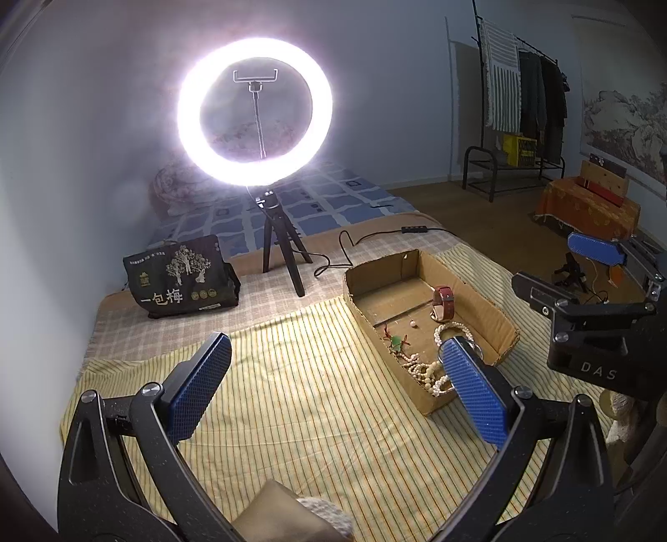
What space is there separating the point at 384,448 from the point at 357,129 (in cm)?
182.9

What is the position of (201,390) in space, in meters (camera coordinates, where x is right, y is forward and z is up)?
(-0.047, 0.075, -0.045)

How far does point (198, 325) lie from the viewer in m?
0.434

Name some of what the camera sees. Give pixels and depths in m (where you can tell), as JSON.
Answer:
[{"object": "bead strands", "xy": [421, 369]}, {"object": "box", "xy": [367, 300], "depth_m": 0.446}, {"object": "watch", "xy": [443, 301]}]

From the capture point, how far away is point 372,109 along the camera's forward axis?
1597 millimetres

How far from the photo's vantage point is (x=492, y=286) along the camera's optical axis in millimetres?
440

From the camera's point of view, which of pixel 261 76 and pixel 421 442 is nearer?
pixel 421 442

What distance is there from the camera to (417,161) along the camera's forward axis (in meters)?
1.918

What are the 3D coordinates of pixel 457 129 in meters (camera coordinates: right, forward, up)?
(1.073, 1.836, 1.172)

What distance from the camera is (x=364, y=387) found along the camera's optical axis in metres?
0.314

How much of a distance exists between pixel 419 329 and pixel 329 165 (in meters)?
1.315

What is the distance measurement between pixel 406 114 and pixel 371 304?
1.794 m

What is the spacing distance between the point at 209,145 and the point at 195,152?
27 millimetres

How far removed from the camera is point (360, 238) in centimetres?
65.5

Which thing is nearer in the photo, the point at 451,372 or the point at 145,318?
the point at 451,372

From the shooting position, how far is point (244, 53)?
0.279m

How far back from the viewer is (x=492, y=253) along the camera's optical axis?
1.129 metres

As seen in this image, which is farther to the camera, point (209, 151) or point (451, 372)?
point (209, 151)
